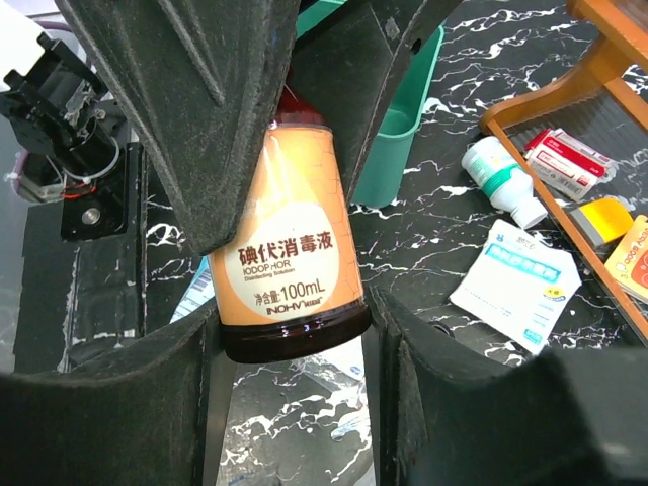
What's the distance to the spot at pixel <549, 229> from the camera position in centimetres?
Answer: 41.8 centimeters
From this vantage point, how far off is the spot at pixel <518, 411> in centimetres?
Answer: 4.2 centimeters
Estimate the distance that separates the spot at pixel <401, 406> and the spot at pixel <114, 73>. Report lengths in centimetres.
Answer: 10.0 centimeters
